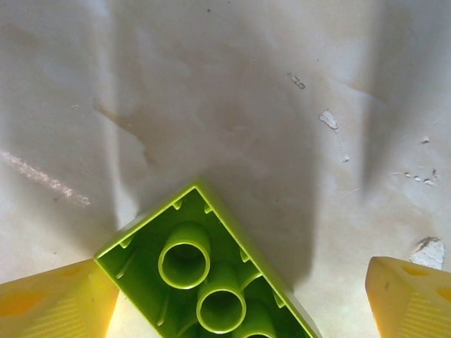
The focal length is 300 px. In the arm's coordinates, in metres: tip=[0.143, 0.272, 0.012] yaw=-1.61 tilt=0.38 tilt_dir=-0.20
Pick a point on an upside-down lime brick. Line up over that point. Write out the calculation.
Upside-down lime brick: pixel (211, 285)
Going straight down, the gripper lands at: (243, 272)
Error right in the image ~ -0.010 m
Error up in the image ~ 0.003 m
Image right, in the arm's axes = (cos(yaw), sin(yaw)) = (cos(-1.61), sin(-1.61)) = (-0.039, -0.999)
Image up, in the arm's axes = (-sin(yaw), cos(yaw)) = (0.999, -0.039)
Move = error right * image right + error up * image up = -0.010 * (-0.039, -0.999) + 0.003 * (0.999, -0.039) = (0.003, 0.010) m
Target = tip + move = (0.143, 0.272) + (0.003, 0.010) = (0.146, 0.282) m
Length of the move = sqrt(0.003**2 + 0.010**2) = 0.010 m
Lined up before the move (within 0.02 m)? 0.010 < 0.02, so yes
